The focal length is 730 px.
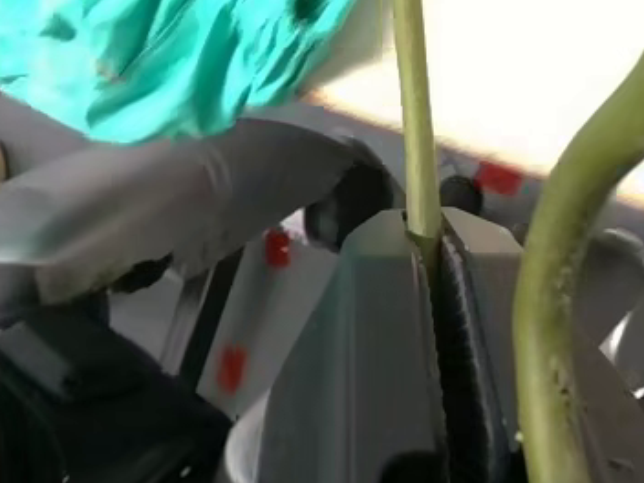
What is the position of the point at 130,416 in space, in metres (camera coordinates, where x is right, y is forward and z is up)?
(-0.078, 0.306, -0.071)

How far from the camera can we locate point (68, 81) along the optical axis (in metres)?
0.188

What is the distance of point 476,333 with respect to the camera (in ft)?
0.226

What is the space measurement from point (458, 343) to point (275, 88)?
0.334 ft

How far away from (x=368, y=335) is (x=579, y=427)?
0.063ft

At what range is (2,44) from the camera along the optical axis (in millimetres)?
202

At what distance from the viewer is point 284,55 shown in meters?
0.152

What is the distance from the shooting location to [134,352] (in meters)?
0.336

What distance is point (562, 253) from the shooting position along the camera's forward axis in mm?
56

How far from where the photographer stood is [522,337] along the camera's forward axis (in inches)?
2.37

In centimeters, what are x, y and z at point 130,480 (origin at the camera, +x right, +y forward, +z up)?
(-7.3, 29.0, -9.1)

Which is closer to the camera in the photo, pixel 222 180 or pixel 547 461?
pixel 547 461

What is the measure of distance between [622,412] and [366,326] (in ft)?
0.076

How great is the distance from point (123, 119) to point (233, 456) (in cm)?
14.5

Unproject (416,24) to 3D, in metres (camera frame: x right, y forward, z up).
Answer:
(0.014, 0.101, 0.031)

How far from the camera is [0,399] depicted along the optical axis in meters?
0.287

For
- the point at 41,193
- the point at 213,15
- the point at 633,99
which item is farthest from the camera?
the point at 41,193

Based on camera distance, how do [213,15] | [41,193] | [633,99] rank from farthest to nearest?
[41,193]
[213,15]
[633,99]

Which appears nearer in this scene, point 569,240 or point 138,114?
point 569,240

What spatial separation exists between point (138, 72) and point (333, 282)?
11.5 cm

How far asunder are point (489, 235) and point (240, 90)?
3.83 inches

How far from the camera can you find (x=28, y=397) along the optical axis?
289mm

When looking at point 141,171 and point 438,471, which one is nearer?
point 438,471
